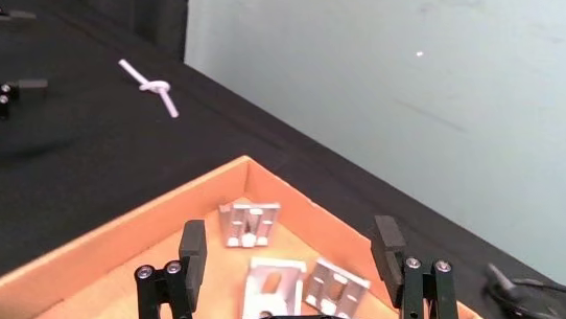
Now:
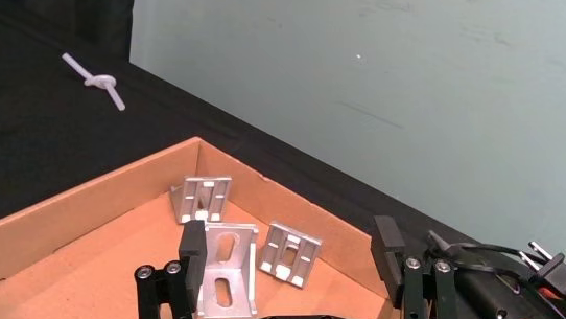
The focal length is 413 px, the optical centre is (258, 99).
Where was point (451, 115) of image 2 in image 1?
[522, 121]
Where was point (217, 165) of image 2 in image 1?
[266, 188]
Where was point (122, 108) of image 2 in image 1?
[175, 115]
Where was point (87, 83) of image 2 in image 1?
[142, 88]
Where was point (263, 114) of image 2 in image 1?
[317, 109]
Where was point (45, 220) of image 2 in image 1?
[98, 247]
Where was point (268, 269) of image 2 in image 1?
[314, 302]
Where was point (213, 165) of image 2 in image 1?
[262, 188]
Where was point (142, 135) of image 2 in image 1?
[194, 145]
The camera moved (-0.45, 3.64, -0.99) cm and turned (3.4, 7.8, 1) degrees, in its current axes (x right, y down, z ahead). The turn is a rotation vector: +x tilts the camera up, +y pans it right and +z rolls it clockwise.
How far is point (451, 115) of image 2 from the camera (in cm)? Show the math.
In image 1: (522, 121)
Lens distortion: small
With the camera's turn undone = (522, 121) rotated by (-3.4, -7.8, -1) degrees = (450, 139)
Parallax in y = 139 − 115 = 24 px
Pixels from centre = 139 − 99 = 40 px
Depth = (focal length × move down − pixels from centre × move ahead) / parallax = (413 × 3.64 − 40 × (-0.99)) / 24 = (1503.32 − (-39.6)) / 24 = 1542.92 / 24 = 64.3 cm
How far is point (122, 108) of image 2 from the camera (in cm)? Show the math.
In image 1: (175, 115)
Lens distortion: small
With the camera's turn undone = (175, 115) rotated by (-3.4, -7.8, -1) degrees = (114, 143)
Parallax in y = 143 − 108 = 35 px
Pixels from centre = 143 − 99 = 44 px
Depth = (focal length × move down − pixels from centre × move ahead) / parallax = (413 × 3.64 − 44 × (-0.99)) / 35 = (1503.32 − (-43.56)) / 35 = 1546.88 / 35 = 44.2 cm
